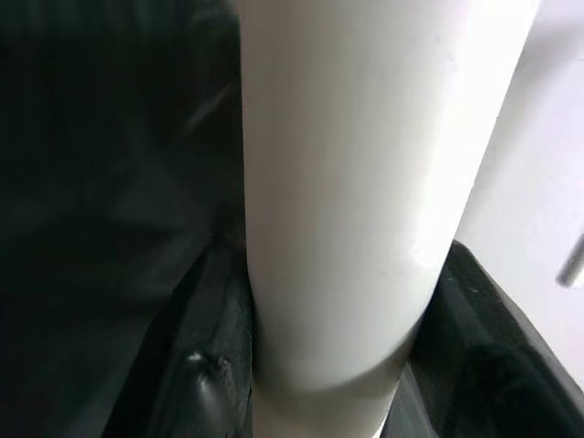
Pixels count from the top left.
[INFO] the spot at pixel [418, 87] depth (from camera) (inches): 2.0
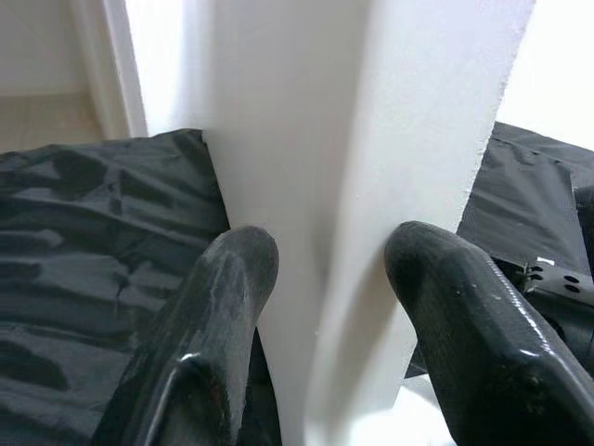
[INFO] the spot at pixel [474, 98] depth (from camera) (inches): 3.5
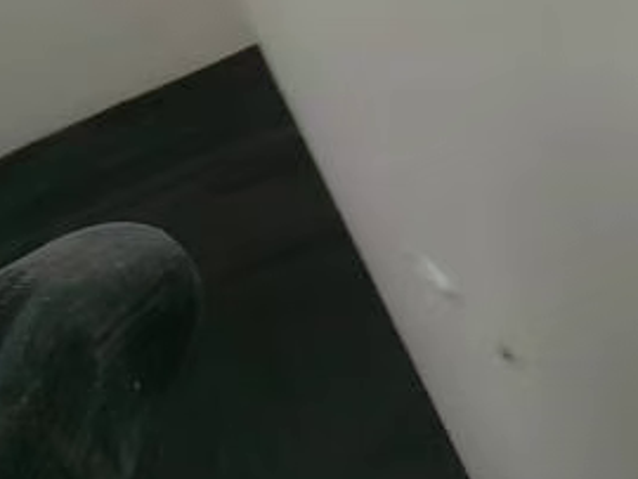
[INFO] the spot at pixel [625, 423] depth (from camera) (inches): 2.6
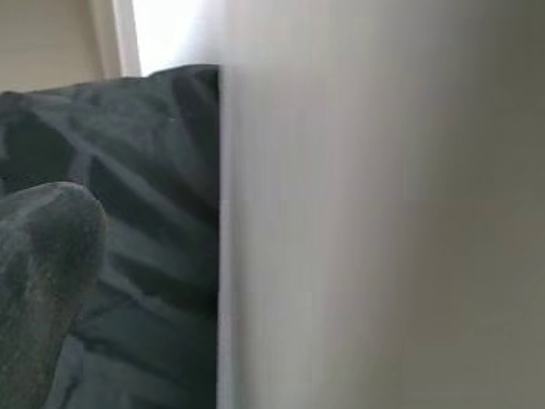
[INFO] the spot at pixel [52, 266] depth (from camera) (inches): 3.0
